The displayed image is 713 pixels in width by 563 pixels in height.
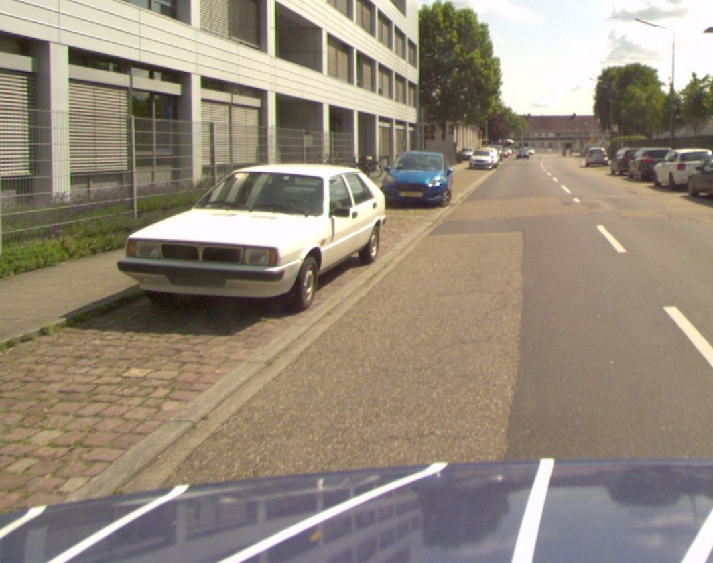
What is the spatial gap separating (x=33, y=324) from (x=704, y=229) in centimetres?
948

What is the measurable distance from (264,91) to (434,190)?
8521 mm

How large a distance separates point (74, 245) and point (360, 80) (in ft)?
87.2

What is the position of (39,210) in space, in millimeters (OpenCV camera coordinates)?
(-4401, -1174, 10828)

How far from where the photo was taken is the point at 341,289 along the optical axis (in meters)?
8.26

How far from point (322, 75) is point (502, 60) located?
33.2m

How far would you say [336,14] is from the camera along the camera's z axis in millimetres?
27985

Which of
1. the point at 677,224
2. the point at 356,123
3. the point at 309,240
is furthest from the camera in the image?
the point at 356,123

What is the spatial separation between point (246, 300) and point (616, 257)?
476 cm

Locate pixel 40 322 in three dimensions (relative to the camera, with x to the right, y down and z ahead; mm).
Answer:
(-2706, 278, 6945)

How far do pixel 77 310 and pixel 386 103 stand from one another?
32.7 m

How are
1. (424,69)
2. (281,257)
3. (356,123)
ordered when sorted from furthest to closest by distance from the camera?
(424,69), (356,123), (281,257)

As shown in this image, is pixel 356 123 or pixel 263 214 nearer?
pixel 263 214

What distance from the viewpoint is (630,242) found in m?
8.92

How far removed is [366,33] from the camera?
3296cm

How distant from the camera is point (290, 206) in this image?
9.10 metres

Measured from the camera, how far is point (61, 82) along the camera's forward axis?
1317 cm

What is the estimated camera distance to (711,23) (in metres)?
44.4

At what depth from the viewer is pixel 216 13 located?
18.6 m

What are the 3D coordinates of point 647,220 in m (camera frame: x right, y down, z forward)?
(5.71, -1.05, 11.21)

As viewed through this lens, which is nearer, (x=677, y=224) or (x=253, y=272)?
(x=253, y=272)

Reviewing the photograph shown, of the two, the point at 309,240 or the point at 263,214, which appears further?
the point at 263,214

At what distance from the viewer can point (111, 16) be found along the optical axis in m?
14.2
